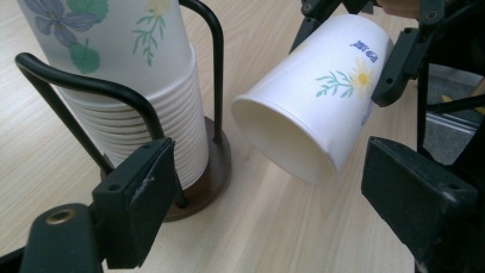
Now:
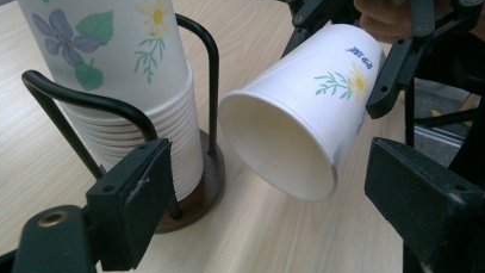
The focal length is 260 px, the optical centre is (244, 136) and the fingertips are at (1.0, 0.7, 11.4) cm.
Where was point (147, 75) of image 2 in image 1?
[147, 56]
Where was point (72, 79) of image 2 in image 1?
[67, 61]
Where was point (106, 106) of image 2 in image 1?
[105, 90]
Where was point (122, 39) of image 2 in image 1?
[118, 17]
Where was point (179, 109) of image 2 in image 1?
[182, 93]
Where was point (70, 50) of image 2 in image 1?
[63, 29]
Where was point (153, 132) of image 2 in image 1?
[155, 118]
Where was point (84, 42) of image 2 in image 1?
[76, 19]
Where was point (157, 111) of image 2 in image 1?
[159, 95]
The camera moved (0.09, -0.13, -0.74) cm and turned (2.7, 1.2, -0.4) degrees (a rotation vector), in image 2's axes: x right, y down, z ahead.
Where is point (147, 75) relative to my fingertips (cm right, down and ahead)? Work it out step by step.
Same point in image 1: (147, 56)
Lens distortion: small
With the camera's turn undone = (147, 56) rotated by (-2.7, -1.2, 0.4) degrees = (143, 68)
Shift in y = 68 − 75 = -7 px, too small to triangulate
Estimated depth ≈ 11.8 cm
Right of the camera = (x − centre x) × depth ÷ focal length = (147 − 244) × 11.8 ÷ 260 = -4.4 cm
Down from the camera = (y − centre y) × depth ÷ focal length = (75 − 136) × 11.8 ÷ 260 = -2.8 cm
Offset = (right, down, depth) − fingertips = (-4.4, -2.8, 11.8) − (1.0, 0.7, 11.4) = (-5.4, -3.5, 0.4) cm
Would closing now pinch that exact spot? no
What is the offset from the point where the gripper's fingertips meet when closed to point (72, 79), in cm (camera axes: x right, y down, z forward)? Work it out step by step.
Same point in image 1: (67, 61)
Lens distortion: small
With the camera's turn undone = (67, 61) rotated by (-2.7, -1.2, 0.4) degrees = (62, 72)
Shift in x = 62 − 72 = -10 px
Pixels from centre = 62 − 244 = -182 px
Depth = (focal length × move right − pixels from centre × move ahead) ÷ shift = (260 × 0.09 − (-182) × (-0.74)) ÷ (-10) = (23.4 − 134.68) ÷ (-10) = -111.28 ÷ (-10) = 11.1 cm
Right of the camera = (x − centre x) × depth ÷ focal length = (72 − 244) × 11.1 ÷ 260 = -7.3 cm
Down from the camera = (y − centre y) × depth ÷ focal length = (79 − 136) × 11.1 ÷ 260 = -2.4 cm
Offset = (right, down, depth) − fingertips = (-7.3, -2.4, 11.1) − (1.0, 0.7, 11.4) = (-8.3, -3.1, -0.3) cm
Would closing now pinch that exact spot? no
